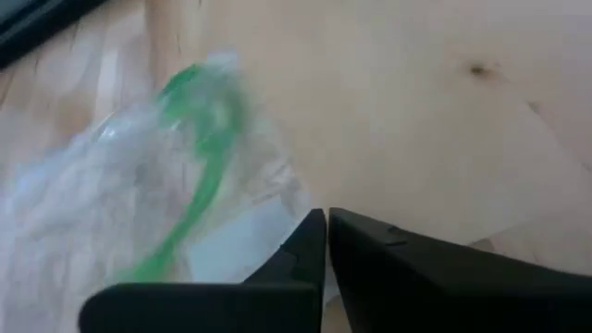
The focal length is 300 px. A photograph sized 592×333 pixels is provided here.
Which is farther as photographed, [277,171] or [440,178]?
[277,171]

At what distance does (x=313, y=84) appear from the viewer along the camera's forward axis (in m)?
0.14

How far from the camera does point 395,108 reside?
0.12 metres

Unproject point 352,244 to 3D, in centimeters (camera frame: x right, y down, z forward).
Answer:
(1.5, 2.0, 7.9)

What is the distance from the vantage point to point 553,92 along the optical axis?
98 millimetres

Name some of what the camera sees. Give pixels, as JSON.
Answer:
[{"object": "clear plastic bag", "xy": [120, 203]}]

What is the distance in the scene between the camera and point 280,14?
0.17 m

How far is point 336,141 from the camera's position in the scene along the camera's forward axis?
0.12 m

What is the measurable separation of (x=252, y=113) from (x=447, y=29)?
9.3cm

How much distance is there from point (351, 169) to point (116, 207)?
12.7 centimetres

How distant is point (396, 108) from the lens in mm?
118

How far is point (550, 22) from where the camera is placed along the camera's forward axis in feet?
0.36

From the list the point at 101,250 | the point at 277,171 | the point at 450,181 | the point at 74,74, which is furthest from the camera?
the point at 74,74

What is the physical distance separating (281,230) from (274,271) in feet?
0.17

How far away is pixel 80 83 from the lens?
23.5 centimetres

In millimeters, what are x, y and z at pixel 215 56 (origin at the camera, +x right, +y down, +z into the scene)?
(-49, -67, 179)

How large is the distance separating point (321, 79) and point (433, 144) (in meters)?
0.06

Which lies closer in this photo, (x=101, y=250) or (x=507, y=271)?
(x=507, y=271)
